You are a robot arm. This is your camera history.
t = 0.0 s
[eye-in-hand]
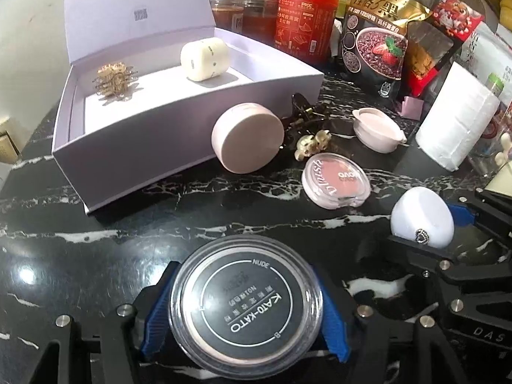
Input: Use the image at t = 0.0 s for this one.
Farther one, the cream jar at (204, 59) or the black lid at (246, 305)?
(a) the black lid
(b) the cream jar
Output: (b)
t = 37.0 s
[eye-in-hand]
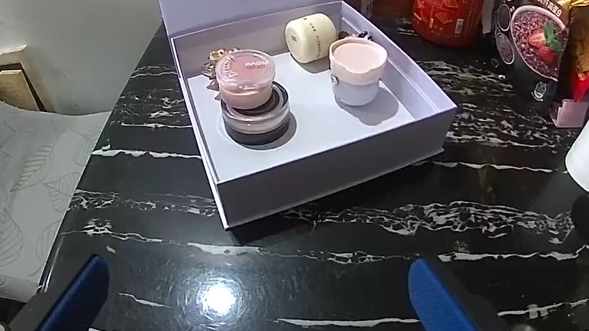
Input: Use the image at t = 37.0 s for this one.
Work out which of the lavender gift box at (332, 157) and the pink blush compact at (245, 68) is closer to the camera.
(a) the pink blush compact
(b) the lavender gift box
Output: (b)
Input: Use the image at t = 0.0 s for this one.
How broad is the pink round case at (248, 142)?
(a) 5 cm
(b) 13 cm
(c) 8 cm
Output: (a)
